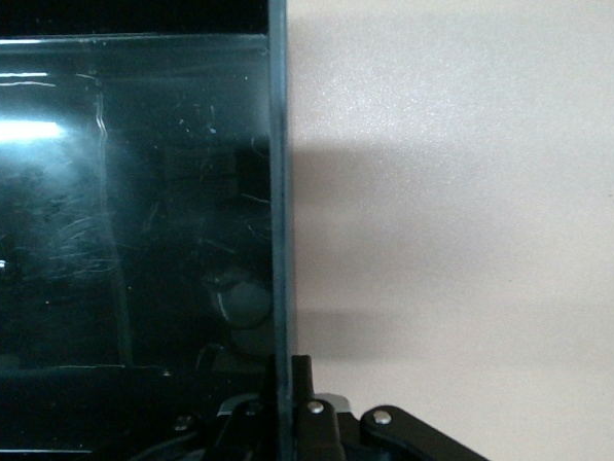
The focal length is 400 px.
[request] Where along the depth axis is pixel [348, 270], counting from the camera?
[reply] Roughly 19.6 centimetres.
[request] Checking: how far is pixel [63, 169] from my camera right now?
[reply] Roughly 19.0 centimetres.
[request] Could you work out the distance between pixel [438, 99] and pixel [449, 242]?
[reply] Roughly 6.7 centimetres.
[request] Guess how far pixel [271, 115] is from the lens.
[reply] Roughly 8.9 centimetres.
